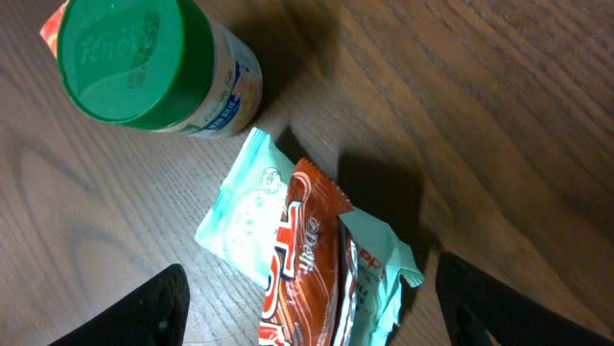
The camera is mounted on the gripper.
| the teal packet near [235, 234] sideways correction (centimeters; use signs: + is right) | -4.1 |
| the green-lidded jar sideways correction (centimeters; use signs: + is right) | -5.7 |
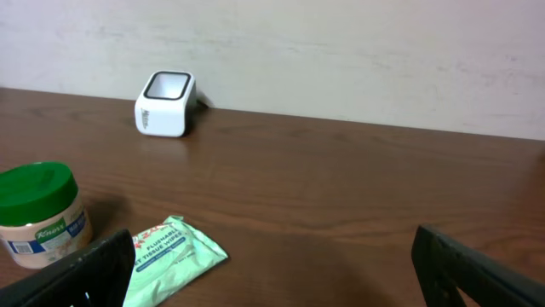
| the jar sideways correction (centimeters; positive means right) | -19.3 |
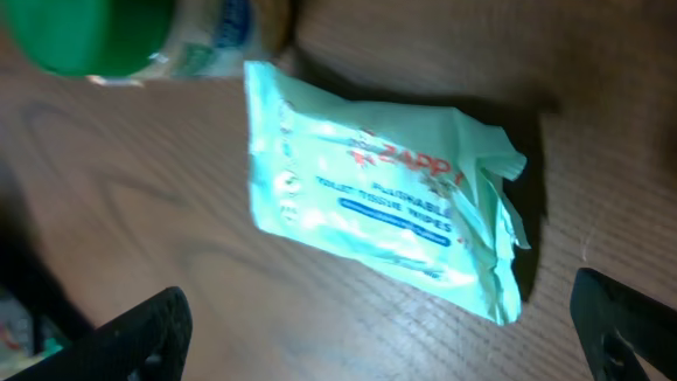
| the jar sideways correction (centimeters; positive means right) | -7.3 |
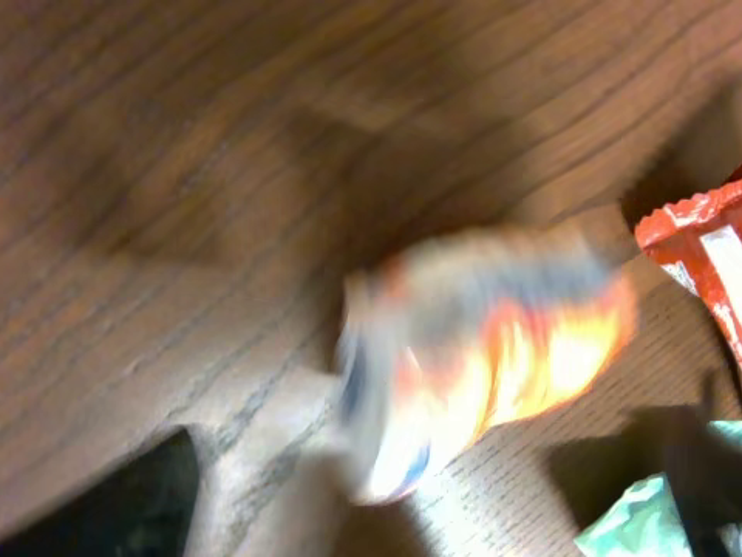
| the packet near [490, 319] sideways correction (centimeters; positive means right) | 1.8 |
